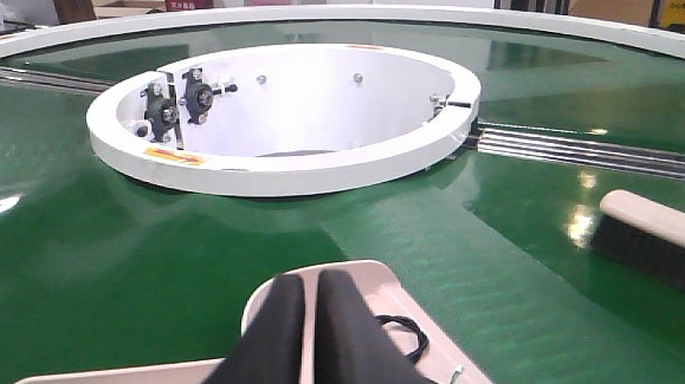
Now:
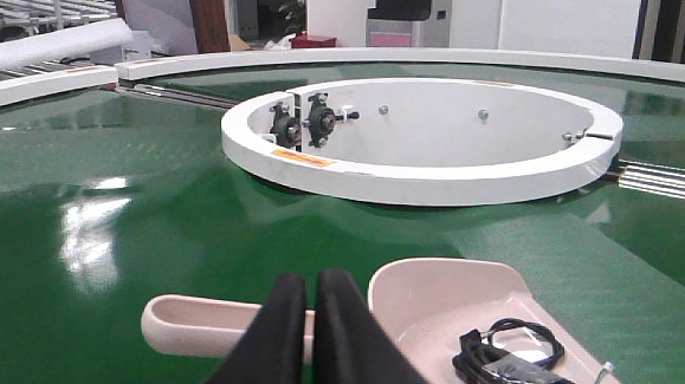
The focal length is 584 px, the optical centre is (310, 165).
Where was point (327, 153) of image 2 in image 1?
[207, 129]
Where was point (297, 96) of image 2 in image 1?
[170, 74]
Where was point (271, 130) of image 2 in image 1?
[145, 115]
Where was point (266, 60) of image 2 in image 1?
[135, 27]
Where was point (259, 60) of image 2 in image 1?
[127, 28]
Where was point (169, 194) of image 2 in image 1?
[35, 208]
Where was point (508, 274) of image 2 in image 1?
[378, 268]
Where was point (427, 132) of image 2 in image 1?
[306, 99]
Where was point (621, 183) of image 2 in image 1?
[480, 148]
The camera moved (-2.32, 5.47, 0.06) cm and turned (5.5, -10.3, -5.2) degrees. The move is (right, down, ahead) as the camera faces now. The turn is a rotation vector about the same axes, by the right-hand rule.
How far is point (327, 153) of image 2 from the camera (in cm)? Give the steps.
Same point in image 1: (207, 129)
Lens distortion: small
With the camera's turn undone = (207, 129) rotated by (-5.5, 10.3, 5.2) degrees = (314, 181)
Disparity in y = 181 - 153 = 28 px
Pixels from centre = 181 - 165 = 16 px
Depth = (focal length × move down - pixels from centre × move ahead) / disparity = (584 × 5.47 - 16 × 0.06) / 28 = (3194.48 - 0.96) / 28 = 3193.52 / 28 = 114.1 cm
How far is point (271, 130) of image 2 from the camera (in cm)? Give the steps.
Same point in image 1: (145, 115)
Lens distortion: small
With the camera's turn undone = (145, 115) rotated by (-5.5, 10.3, 5.2) degrees = (257, 162)
Disparity in y = 162 - 130 = 32 px
Pixels from centre = 162 - 165 = -3 px
Depth = (focal length × move down - pixels from centre × move ahead) / disparity = (584 × 5.47 - (-3) × 0.06) / 32 = (3194.48 - (-0.18)) / 32 = 3194.66 / 32 = 99.8 cm
